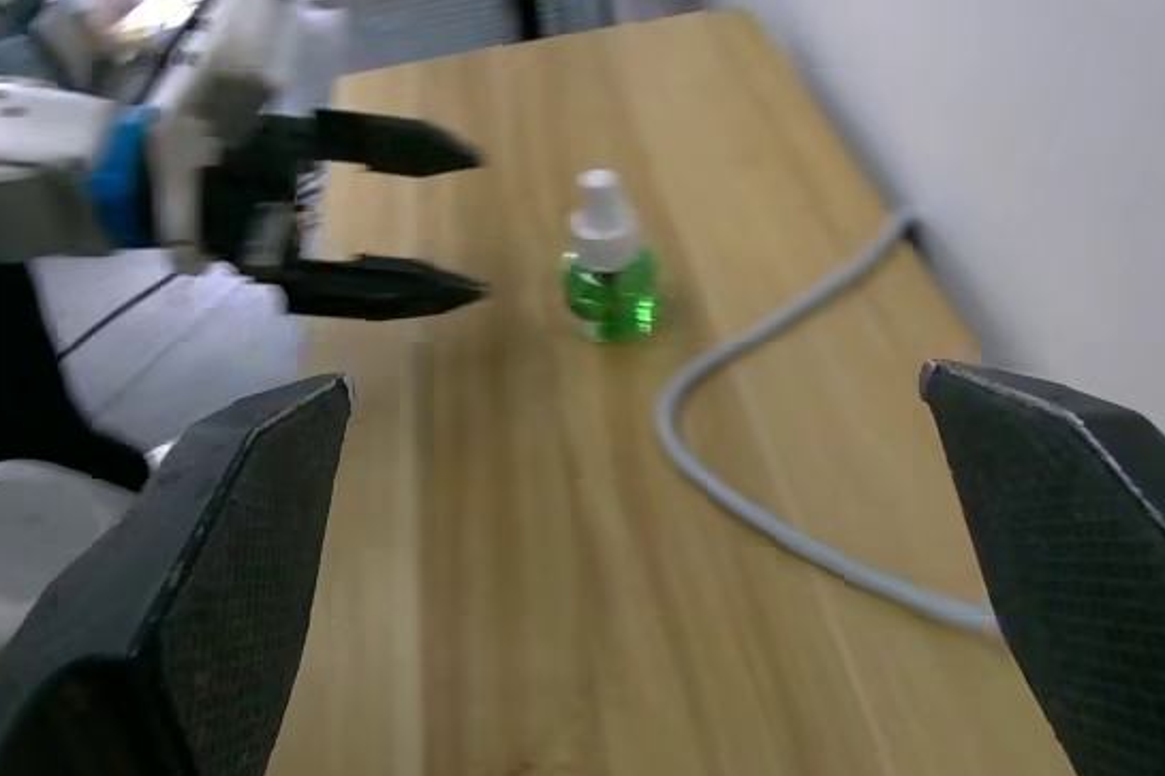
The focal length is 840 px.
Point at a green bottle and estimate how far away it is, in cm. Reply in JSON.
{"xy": [610, 266], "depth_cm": 34.0}
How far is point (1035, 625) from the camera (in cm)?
8.0
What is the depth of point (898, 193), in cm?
41.2
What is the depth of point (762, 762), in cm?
24.2
